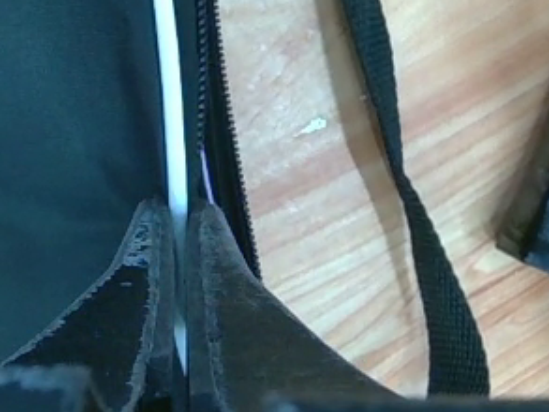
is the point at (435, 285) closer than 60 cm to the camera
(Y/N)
Y
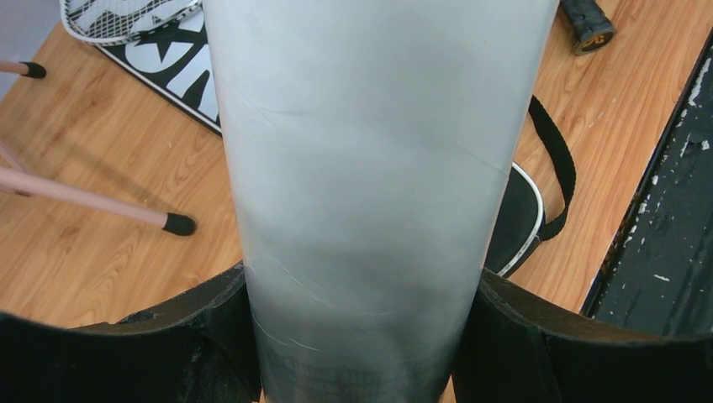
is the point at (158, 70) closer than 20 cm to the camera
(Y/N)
N
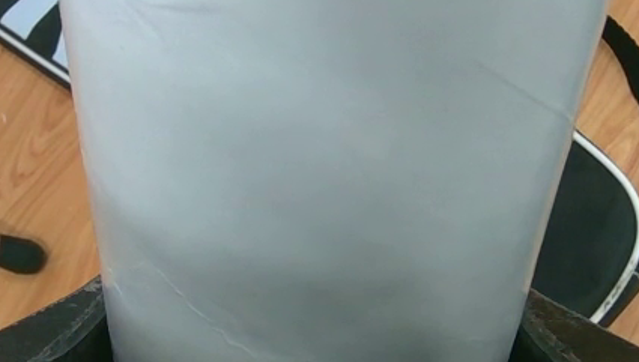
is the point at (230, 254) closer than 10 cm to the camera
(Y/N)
Y
